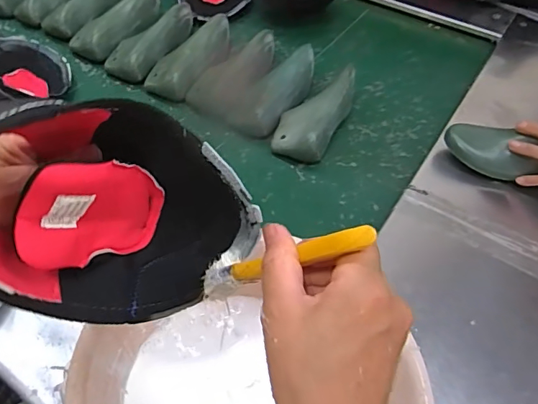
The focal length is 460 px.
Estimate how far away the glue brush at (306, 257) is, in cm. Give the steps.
Edges: (204, 286), (376, 230)
True span across the view ≈ 11.4 cm
Apparent span = √((376 − 204)² + (286 − 230)²) = 181 px
Depth = focal length × true span / apparent span = 460 × 11.4 / 181 = 29.0 cm
